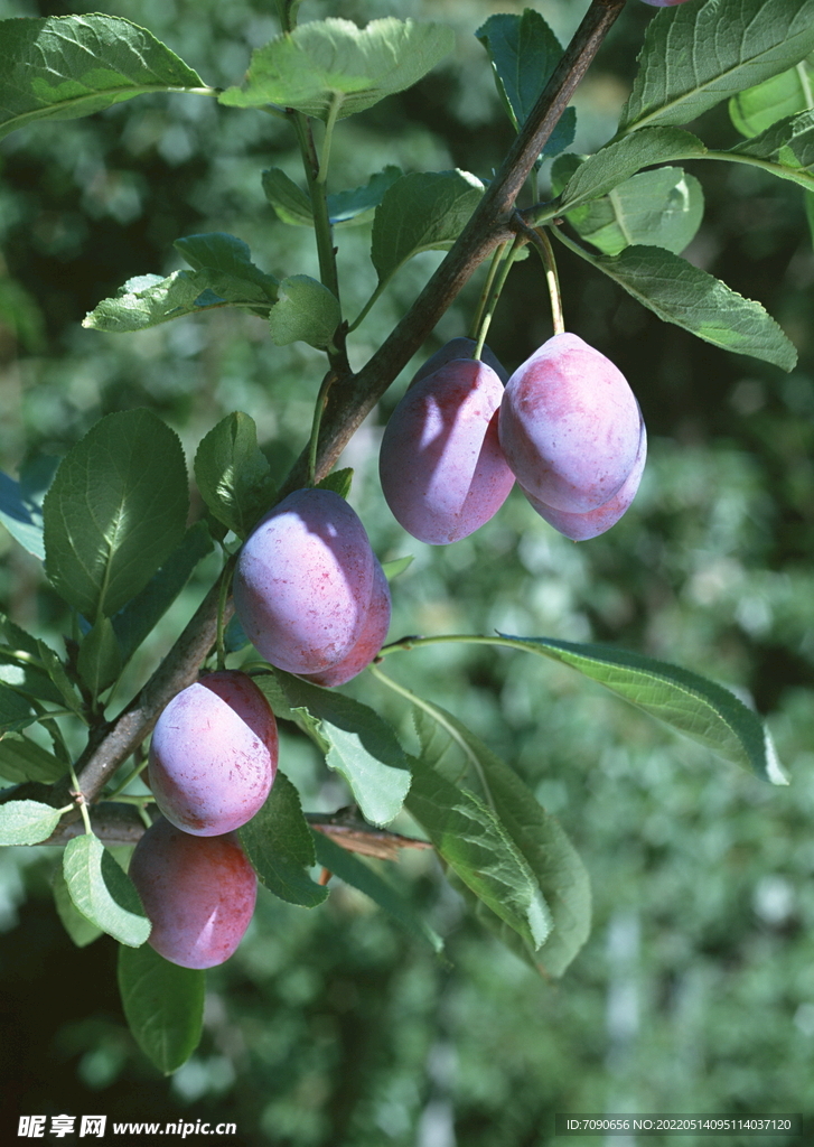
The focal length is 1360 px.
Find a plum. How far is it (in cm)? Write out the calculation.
Position in the image: (445, 453)
Edges: (431, 542), (461, 360)
Size in pixels = √((461 - 431)² + (542 - 360)²) = 184 px
Real size ≈ 4.7 cm
Distance from the camera = focal length × real size / size in pixels = 1360 × 4.7 / 184 = 34.7 cm
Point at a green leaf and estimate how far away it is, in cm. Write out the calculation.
Position in the image: (672, 699)
Edges: (499, 634), (784, 779)
Size in pixels = √((784 - 499)² + (779 - 634)²) = 320 px
Real size ≈ 8.6 cm
Distance from the camera = focal length × real size / size in pixels = 1360 × 8.6 / 320 = 36.5 cm
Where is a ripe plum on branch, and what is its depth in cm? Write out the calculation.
Position in the image: (213, 755)
Edges: (195, 833), (234, 672)
Size in pixels = √((234 - 195)² + (833 - 672)²) = 166 px
Real size ≈ 4.1 cm
Distance from the camera = focal length × real size / size in pixels = 1360 × 4.1 / 166 = 33.6 cm
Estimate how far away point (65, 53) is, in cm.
32.5
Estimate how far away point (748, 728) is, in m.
0.365
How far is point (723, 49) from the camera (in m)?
0.306
